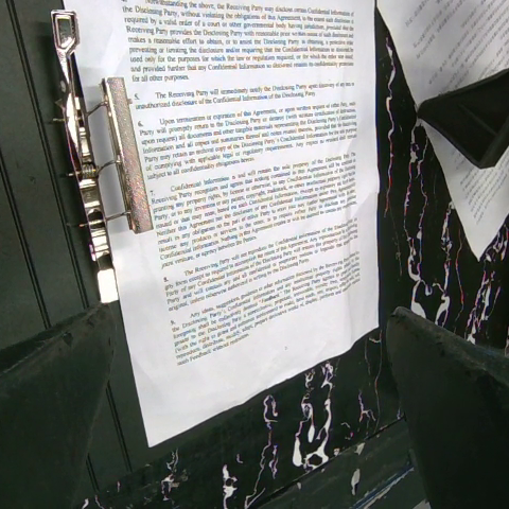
What's the straight-line gap from fingertip to the sheet seen at (247,280) (centimetres)? Format: JSON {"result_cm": 13.7}
